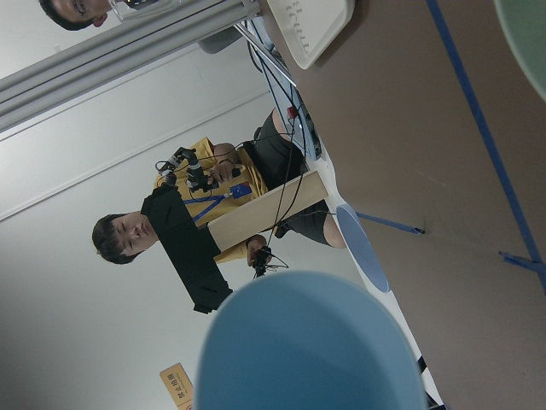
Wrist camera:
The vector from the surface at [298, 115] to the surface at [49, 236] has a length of 205.0cm.
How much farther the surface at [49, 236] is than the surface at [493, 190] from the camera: 211.8cm.
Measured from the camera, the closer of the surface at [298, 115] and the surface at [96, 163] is the surface at [298, 115].
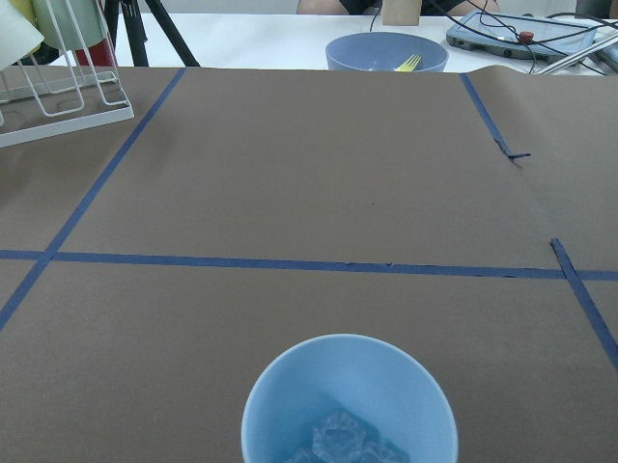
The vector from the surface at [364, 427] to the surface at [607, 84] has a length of 61.9cm.
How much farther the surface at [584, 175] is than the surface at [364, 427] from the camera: 22.5cm.
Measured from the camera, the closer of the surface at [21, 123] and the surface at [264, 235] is the surface at [264, 235].
